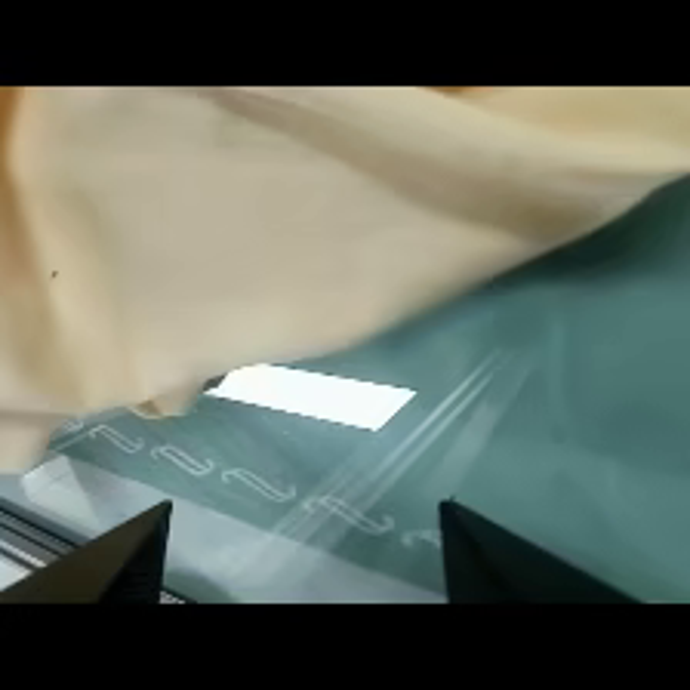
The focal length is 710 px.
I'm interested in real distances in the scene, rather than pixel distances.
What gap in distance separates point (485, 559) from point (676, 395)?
54 millimetres

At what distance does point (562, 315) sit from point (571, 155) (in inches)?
1.41

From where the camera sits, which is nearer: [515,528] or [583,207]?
[583,207]

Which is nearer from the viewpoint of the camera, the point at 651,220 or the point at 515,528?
the point at 651,220

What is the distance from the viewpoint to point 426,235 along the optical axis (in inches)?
6.47

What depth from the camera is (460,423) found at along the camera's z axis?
0.617 feet

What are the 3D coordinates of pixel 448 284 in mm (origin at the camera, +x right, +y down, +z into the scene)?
(35, -23, 167)

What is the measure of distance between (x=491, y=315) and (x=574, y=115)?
0.05 meters

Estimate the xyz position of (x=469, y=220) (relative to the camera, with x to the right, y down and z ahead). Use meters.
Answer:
(0.038, -0.036, 0.156)

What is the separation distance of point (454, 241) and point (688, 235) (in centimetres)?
4.7

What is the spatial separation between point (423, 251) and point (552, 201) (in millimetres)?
33

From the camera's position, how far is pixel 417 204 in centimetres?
16.2

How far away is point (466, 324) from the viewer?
6.78 inches

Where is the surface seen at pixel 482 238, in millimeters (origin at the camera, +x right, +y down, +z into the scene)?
(40, -32, 156)

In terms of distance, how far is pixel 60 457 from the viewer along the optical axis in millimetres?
347

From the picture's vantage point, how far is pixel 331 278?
0.19m

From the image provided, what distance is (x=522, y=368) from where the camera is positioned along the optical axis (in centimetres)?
16.9

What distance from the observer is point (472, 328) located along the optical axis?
0.17 metres

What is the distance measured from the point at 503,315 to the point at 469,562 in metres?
0.06

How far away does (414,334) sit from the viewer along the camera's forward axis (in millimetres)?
183
